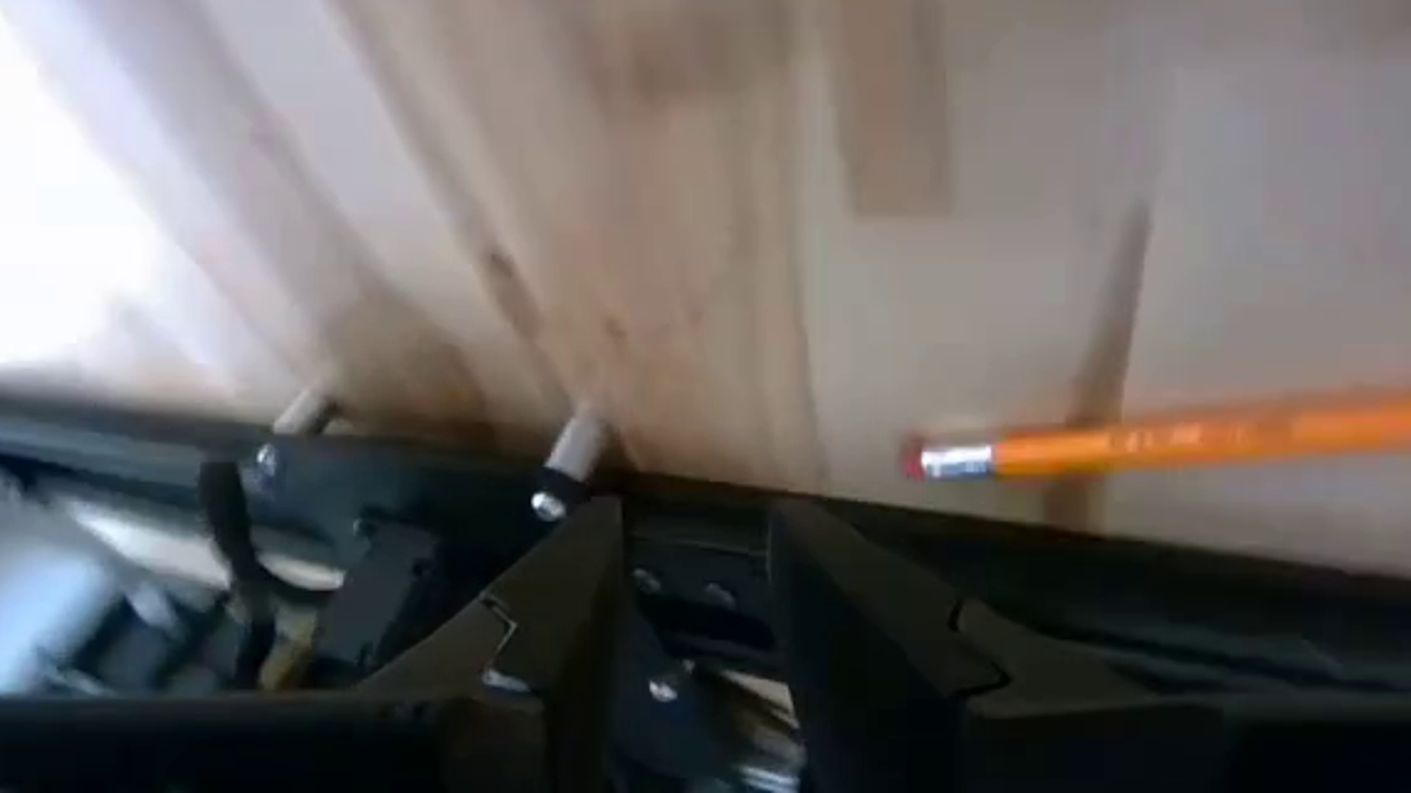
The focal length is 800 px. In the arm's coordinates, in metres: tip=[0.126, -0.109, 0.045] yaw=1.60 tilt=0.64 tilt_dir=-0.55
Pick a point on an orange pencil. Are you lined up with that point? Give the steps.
Orange pencil: pixel (1318, 428)
Going straight down, the gripper lands at: (822, 252)
Gap right in the image ≈ 0.088 m
Gap up in the image ≈ -0.010 m
Image right, in the arm's axes = (cos(yaw), sin(yaw)) = (cos(1.60), sin(1.60)) = (-0.029, 1.000)
Image up, in the arm's axes = (-sin(yaw), cos(yaw)) = (-1.000, -0.029)
Move = gap right × image right + gap up × image up = 0.088 × (-0.029, 1.000) + (-0.010) × (-1.000, -0.029) = (0.007, 0.088) m
Target = tip + move = (0.126, -0.109) + (0.007, 0.088) = (0.133, -0.021) m
Distance to move = √(0.007² + 0.088²) = 0.088 m
Lined up (within 0.02 m)? 0.088 ≥ 0.02, so no
